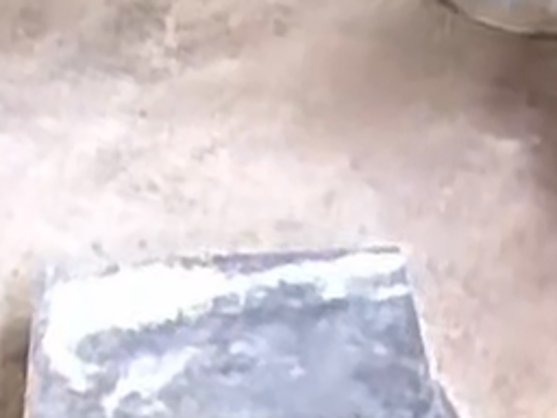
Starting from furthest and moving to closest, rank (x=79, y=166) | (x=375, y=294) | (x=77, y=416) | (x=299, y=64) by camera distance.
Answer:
(x=299, y=64) → (x=79, y=166) → (x=375, y=294) → (x=77, y=416)

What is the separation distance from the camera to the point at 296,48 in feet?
4.42

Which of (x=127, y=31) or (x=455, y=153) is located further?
(x=127, y=31)

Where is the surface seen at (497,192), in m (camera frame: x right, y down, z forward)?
(0.155, -0.012, 1.165)

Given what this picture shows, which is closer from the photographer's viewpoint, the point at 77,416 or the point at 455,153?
the point at 77,416

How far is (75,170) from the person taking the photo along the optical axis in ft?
3.89

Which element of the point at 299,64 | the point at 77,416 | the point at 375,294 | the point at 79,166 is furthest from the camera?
the point at 299,64

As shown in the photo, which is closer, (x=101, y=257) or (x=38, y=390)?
(x=38, y=390)

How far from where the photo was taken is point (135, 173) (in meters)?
1.19

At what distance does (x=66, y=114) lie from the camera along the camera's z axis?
4.132ft

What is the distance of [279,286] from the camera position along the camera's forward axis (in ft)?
3.46

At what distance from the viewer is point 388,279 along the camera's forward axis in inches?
42.23

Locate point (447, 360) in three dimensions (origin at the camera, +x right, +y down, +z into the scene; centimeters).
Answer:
(10.7, 9.6, 104.2)

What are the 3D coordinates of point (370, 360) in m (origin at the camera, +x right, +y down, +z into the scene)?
(0.056, 0.092, 1.003)

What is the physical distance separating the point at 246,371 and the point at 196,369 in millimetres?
30

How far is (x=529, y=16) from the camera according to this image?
53.06 inches

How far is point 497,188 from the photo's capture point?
1168 millimetres

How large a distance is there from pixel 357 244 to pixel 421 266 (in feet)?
0.15

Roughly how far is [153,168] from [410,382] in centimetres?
30.1

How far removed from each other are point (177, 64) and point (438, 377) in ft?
1.36

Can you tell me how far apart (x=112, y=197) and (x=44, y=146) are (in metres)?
0.09

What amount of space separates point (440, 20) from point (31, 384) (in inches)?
20.87

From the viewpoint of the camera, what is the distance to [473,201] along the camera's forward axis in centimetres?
115.4
